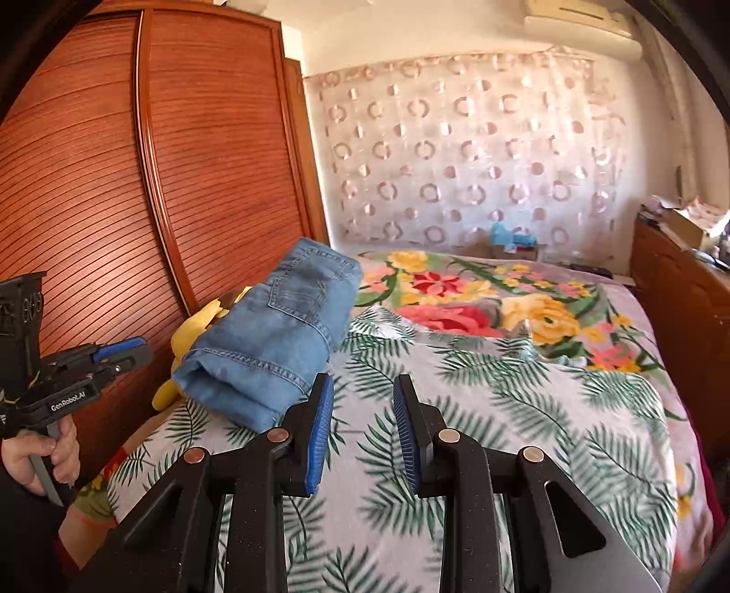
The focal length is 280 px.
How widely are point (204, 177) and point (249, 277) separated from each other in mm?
436

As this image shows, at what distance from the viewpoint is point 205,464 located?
61 mm

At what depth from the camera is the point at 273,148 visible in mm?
1072

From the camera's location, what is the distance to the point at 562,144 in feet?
3.784

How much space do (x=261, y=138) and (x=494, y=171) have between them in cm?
132.8

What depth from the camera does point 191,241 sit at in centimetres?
79.1

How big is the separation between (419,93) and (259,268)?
1460 millimetres

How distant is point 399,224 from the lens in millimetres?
1914

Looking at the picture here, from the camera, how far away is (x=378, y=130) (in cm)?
162.4

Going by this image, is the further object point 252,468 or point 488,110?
point 488,110

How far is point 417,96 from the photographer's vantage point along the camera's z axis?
1393 millimetres

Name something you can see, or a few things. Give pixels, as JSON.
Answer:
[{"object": "floral blanket", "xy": [502, 301]}]

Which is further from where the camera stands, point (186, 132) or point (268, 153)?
point (268, 153)

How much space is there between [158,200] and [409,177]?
59.76 inches

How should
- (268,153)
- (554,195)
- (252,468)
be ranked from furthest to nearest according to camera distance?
1. (554,195)
2. (268,153)
3. (252,468)

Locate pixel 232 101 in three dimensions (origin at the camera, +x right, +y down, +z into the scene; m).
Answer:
(-0.511, -0.809, 0.791)

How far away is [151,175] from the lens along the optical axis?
2.001ft

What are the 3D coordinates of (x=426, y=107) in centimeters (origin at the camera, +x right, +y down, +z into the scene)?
(40.0, -127.3, 141.6)
